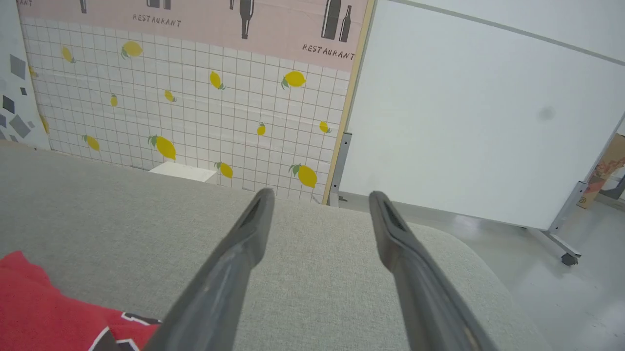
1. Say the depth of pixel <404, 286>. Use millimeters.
71
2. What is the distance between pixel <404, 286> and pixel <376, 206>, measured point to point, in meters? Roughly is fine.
0.03
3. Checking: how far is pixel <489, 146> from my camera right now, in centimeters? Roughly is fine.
102
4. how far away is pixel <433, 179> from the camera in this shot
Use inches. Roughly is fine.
43
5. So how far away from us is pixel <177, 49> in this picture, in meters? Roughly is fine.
0.83
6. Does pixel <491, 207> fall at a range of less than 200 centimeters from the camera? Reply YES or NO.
YES
